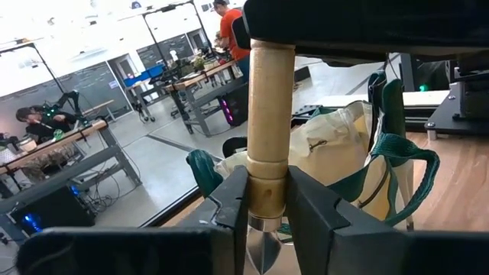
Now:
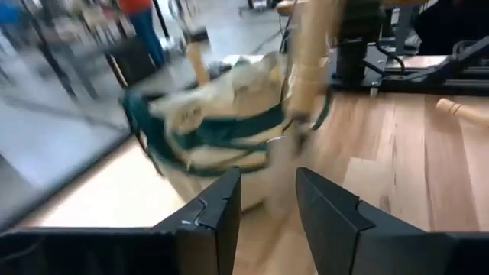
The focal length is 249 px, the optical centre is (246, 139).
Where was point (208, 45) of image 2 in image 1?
[311, 83]
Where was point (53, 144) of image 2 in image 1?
[173, 174]
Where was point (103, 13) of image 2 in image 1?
[219, 61]
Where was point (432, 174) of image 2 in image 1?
out of view
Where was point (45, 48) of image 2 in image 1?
[176, 96]
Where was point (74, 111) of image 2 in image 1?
[192, 147]
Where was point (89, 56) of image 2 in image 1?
[206, 100]
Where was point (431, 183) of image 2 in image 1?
out of view
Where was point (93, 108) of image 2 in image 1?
[206, 144]
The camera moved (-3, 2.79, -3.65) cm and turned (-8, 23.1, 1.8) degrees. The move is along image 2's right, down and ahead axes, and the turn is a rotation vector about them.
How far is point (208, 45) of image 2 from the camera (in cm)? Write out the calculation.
Same point in image 1: (311, 83)
Lens distortion: small
Without the rotation = (311, 83) rotated by (8, -23.1, -1.8) degrees = (207, 46)
Disparity in x = 207 − 208 = -1 px, too small to triangulate
Depth by eye ≈ 423.2 cm
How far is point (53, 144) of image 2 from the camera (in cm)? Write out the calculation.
Same point in image 1: (173, 174)
Lens distortion: small
Without the rotation = (173, 174) rotated by (8, -23.1, -1.8) degrees = (44, 147)
Disparity in x = 44 − 53 = -9 px, too small to triangulate
Depth by eye ≈ 242.0 cm
